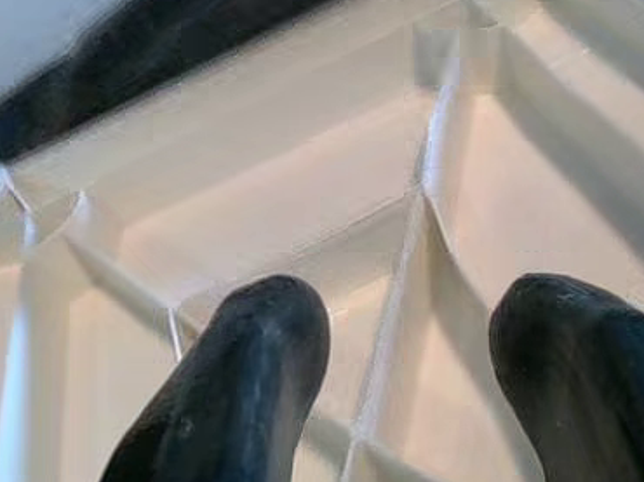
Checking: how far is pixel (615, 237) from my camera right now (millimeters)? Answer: 194
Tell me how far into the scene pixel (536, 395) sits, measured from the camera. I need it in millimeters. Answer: 89
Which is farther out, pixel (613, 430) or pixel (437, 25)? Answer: pixel (437, 25)
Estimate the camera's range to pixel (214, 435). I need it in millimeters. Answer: 64
